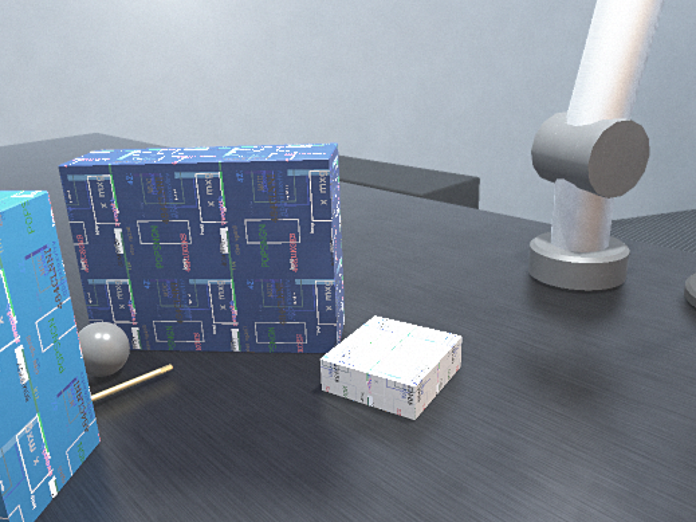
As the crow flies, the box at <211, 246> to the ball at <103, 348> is 110 mm.
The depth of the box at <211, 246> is 469 mm.
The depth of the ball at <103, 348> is 449 mm.
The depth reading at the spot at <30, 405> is 322 mm.
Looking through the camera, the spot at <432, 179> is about 1924 mm away.
